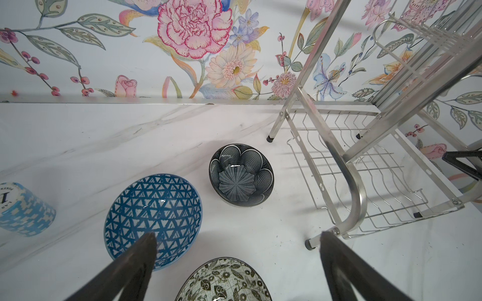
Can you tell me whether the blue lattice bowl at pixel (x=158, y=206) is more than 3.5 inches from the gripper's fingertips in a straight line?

yes

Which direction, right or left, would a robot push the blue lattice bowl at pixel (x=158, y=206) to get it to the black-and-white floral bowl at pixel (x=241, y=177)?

right

